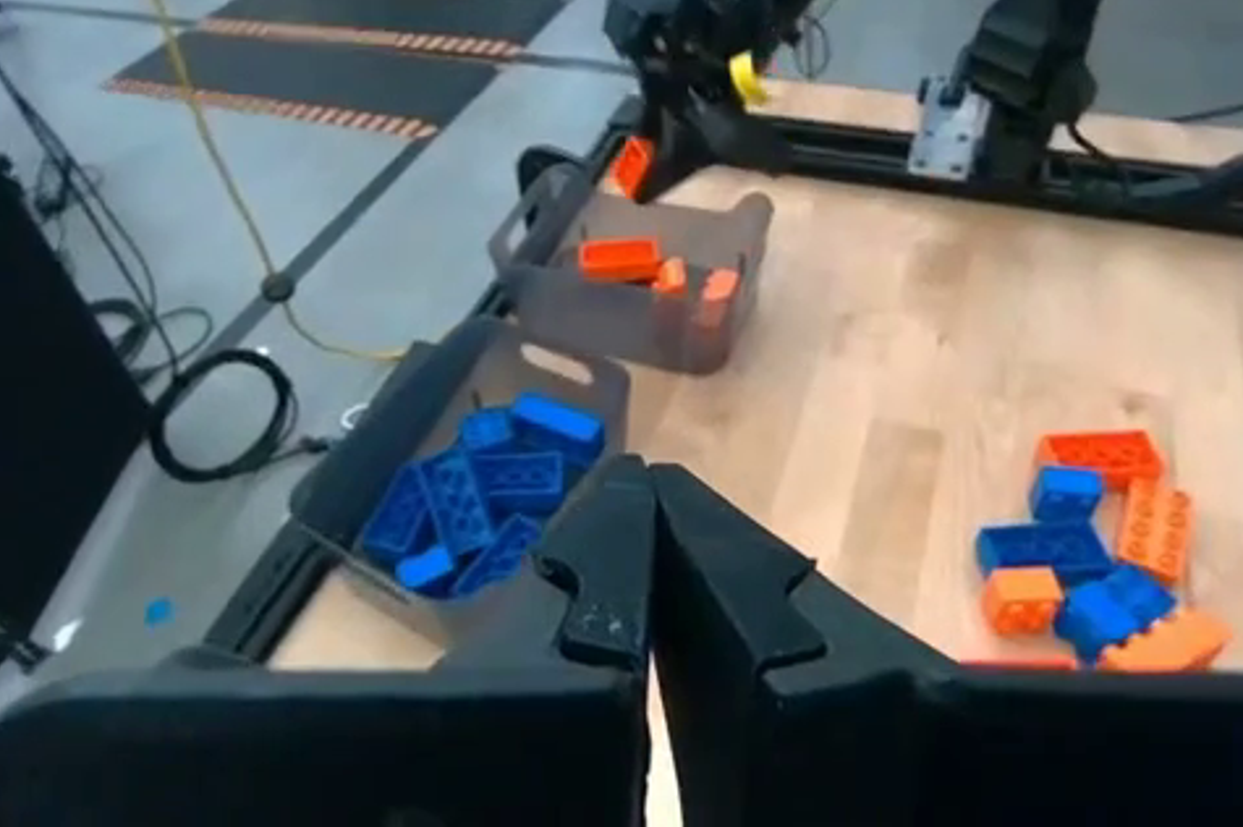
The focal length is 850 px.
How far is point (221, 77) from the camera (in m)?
3.042
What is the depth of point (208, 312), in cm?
208.7
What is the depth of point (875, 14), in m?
2.941
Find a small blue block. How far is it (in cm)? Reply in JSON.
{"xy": [1066, 498], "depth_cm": 50.4}
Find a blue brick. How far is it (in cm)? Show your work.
Position in the image: (448, 475)
Edges: (438, 457), (474, 547)
Span in the image = √((474 − 438)² + (547 − 457)²) = 97 px
Real span ≈ 6.4 cm
Depth = focal length × real span / span in the image = 850 × 6.4 / 97 = 56.1 cm
